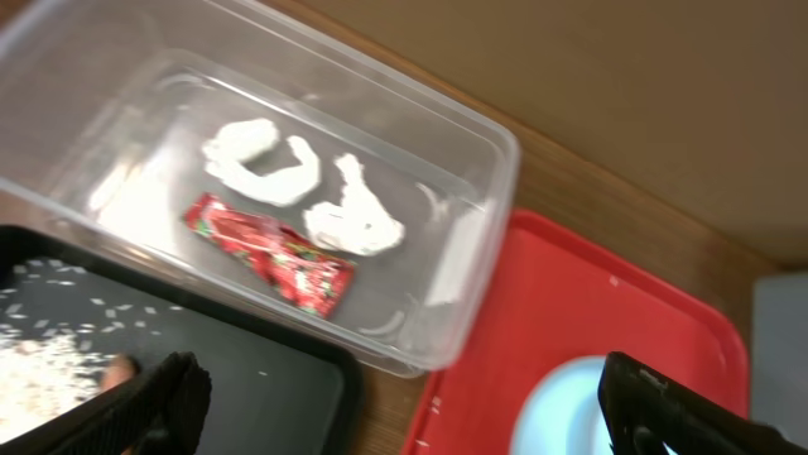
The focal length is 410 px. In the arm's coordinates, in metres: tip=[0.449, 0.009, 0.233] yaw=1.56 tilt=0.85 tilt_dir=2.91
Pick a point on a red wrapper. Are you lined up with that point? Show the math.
Red wrapper: pixel (309, 276)
Going straight down, the gripper lands at: (323, 382)
Error right in the picture ≈ -0.018 m
Error up in the picture ≈ 0.078 m
Picture right, in the arm's axes = (cos(yaw), sin(yaw)) = (cos(1.56), sin(1.56)) = (0.011, 1.000)
Picture up, in the arm's axes = (-sin(yaw), cos(yaw)) = (-1.000, 0.011)
Move = error right * picture right + error up * picture up = -0.018 * (0.011, 1.000) + 0.078 * (-1.000, 0.011) = (-0.078, -0.017) m
Target = tip + move = (0.449, 0.009) + (-0.078, -0.017) = (0.371, -0.008) m
Length of the move = sqrt((-0.078)^2 + (-0.017)^2) = 0.080 m
Lined up (within 0.02 m)? 0.080 >= 0.02, so no
